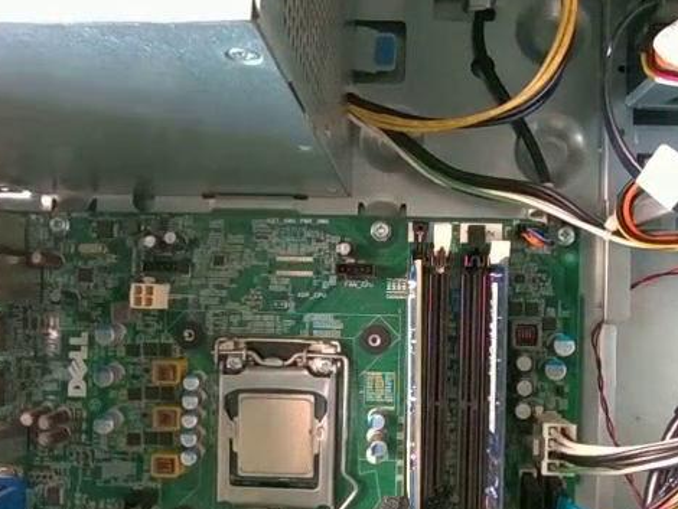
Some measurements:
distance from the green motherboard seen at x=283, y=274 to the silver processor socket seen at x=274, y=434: 63 millimetres
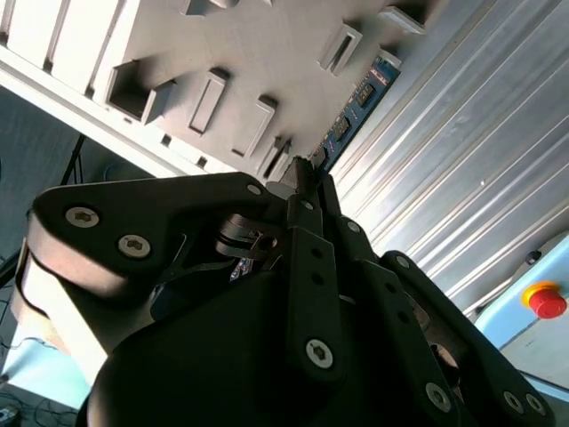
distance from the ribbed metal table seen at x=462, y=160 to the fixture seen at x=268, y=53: 204 millimetres
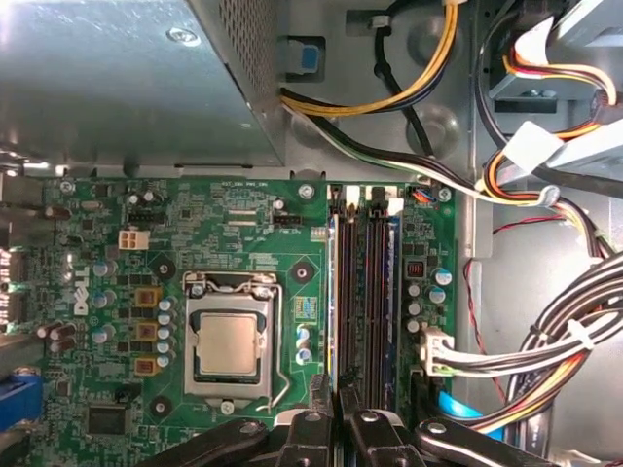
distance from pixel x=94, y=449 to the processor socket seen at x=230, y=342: 98 millimetres
